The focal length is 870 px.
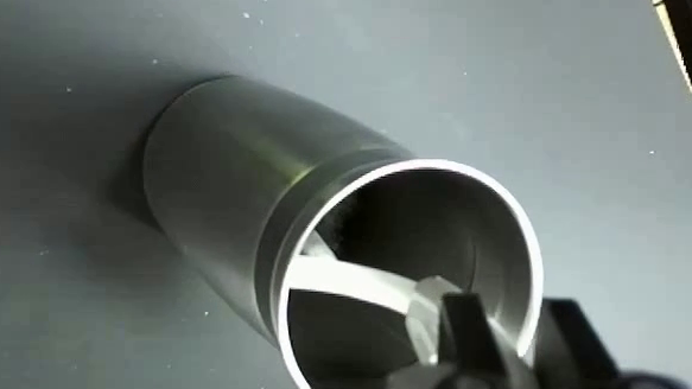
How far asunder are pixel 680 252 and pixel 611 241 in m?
0.059

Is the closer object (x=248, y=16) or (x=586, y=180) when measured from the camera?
(x=248, y=16)

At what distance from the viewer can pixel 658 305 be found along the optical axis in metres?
0.593

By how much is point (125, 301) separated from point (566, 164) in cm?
27.8

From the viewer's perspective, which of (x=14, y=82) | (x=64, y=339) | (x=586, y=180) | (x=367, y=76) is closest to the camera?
(x=14, y=82)

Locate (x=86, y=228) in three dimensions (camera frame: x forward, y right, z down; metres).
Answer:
(0.445, -0.132, 0.018)

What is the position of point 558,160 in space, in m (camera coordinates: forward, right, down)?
(0.539, 0.131, -0.020)

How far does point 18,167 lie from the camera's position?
16.84 inches

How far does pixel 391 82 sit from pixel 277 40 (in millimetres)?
69

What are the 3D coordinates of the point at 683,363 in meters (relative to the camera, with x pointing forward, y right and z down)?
(0.613, 0.241, 0.121)

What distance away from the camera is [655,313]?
0.594 metres

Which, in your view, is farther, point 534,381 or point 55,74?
point 55,74

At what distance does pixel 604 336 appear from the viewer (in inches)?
22.93

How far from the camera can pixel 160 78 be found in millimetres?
444

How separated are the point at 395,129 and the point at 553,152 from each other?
0.108m

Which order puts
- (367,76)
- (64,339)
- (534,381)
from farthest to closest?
(367,76)
(64,339)
(534,381)

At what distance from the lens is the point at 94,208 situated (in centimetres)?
44.5

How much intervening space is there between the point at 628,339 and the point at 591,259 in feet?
0.234

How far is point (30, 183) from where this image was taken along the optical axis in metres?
0.431

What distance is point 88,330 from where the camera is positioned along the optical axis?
456mm

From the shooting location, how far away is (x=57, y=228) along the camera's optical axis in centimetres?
44.0

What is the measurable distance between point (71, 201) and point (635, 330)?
380 mm
